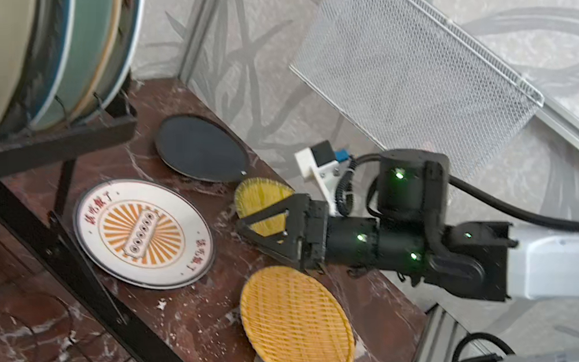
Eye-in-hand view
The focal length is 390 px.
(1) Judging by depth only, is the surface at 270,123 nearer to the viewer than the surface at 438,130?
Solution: no
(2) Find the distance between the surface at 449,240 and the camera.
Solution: 39.9 cm
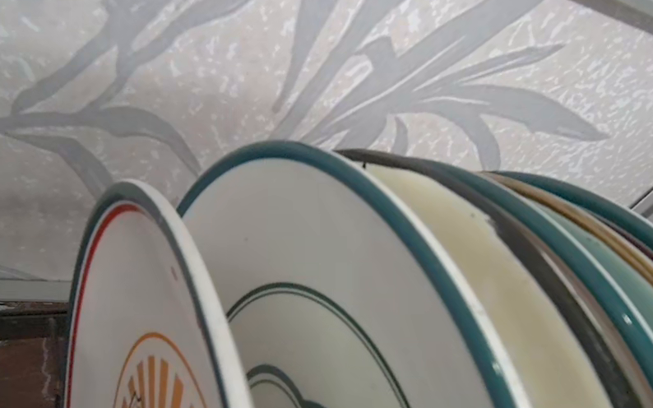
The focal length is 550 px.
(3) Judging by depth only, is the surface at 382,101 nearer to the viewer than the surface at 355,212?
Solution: no
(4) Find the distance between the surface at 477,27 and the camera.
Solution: 46.3 cm
